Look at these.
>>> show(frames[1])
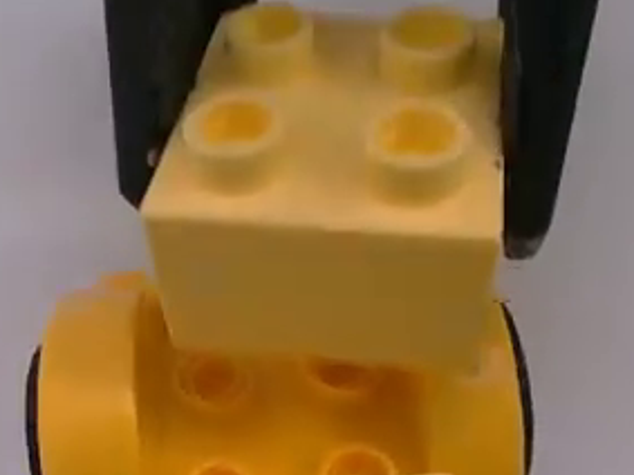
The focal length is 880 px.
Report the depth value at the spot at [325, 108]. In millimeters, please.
92 millimeters
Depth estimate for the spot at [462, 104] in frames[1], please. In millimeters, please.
91 millimeters
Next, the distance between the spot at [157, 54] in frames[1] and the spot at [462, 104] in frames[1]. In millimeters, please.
31 millimeters
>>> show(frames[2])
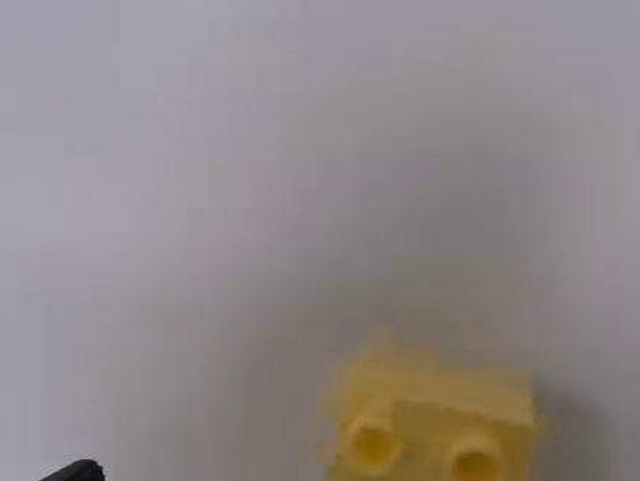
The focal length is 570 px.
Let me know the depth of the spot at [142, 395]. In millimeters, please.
124 millimeters
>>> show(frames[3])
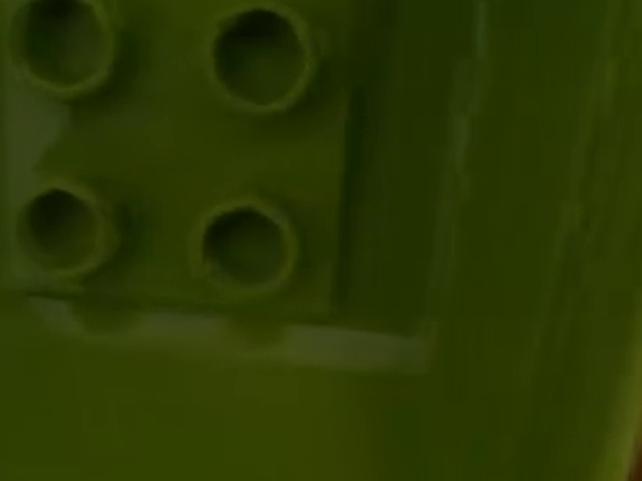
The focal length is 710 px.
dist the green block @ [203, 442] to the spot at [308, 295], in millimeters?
16 millimeters
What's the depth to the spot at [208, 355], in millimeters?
66 millimeters
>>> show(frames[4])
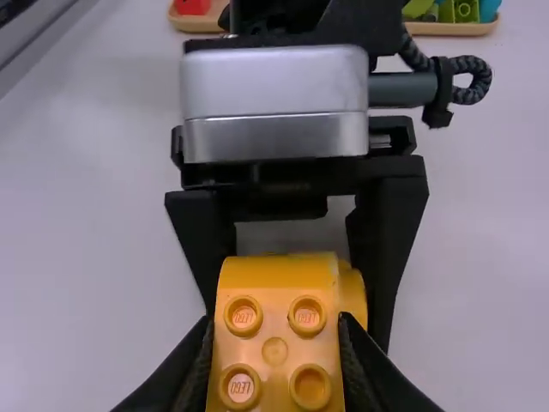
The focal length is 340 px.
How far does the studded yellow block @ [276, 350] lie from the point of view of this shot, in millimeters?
86 millimeters
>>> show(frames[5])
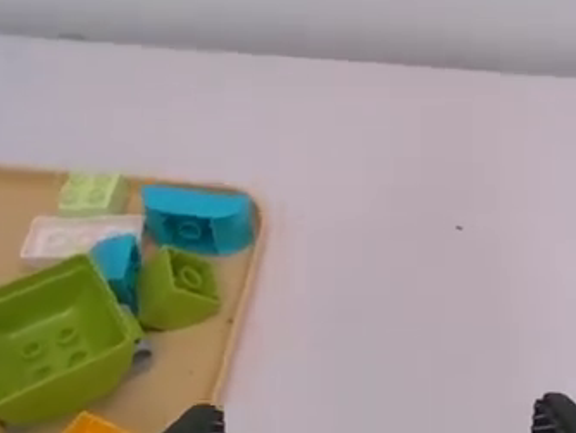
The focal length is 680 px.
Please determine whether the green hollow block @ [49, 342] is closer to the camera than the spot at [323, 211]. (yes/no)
yes
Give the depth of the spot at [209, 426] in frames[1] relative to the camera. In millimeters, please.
106 millimeters
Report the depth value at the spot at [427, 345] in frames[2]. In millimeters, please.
107 millimeters
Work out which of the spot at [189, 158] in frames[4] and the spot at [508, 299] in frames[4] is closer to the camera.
the spot at [189, 158] in frames[4]
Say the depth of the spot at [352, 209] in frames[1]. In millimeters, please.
82 millimeters
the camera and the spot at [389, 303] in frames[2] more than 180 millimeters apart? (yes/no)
no
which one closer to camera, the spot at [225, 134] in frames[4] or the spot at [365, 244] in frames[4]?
the spot at [225, 134] in frames[4]
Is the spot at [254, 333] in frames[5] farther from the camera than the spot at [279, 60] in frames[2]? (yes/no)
yes
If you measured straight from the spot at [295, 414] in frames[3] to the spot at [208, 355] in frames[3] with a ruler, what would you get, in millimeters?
10 millimeters
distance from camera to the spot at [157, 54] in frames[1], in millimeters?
88 millimeters
